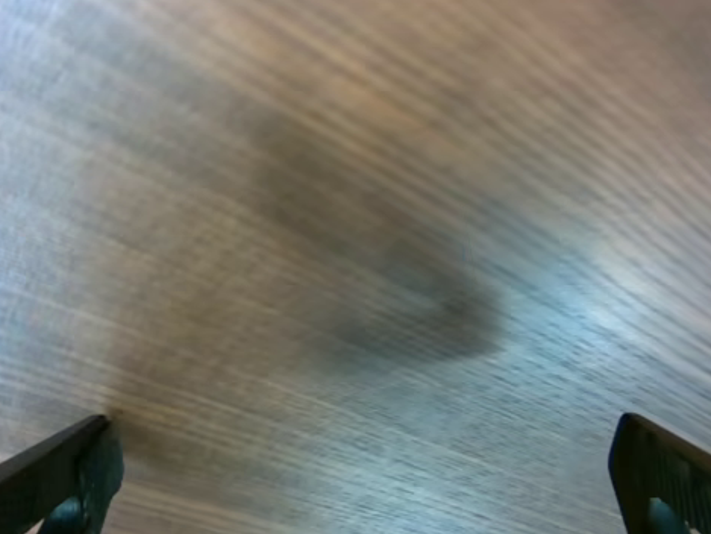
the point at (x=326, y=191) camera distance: 0.09 meters.
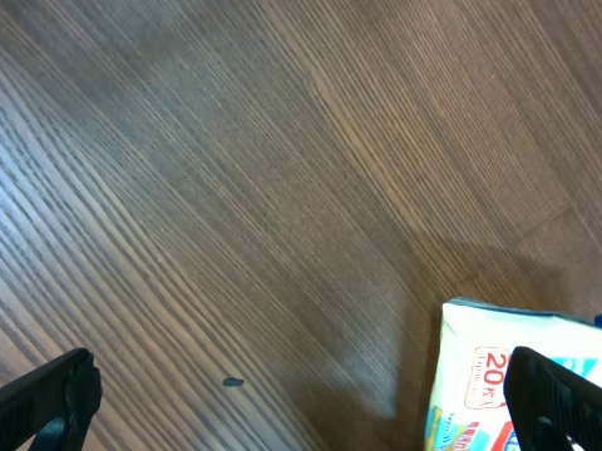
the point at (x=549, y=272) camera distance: 0.27 meters.
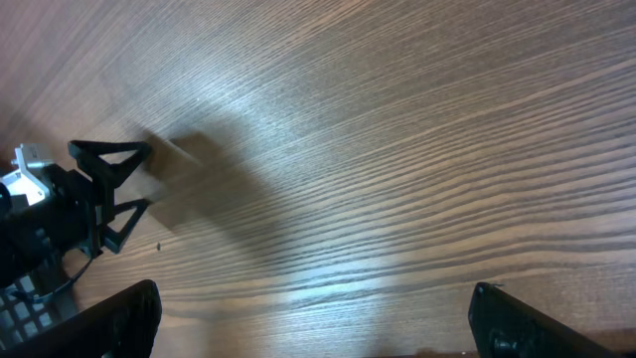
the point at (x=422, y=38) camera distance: 0.27 meters.
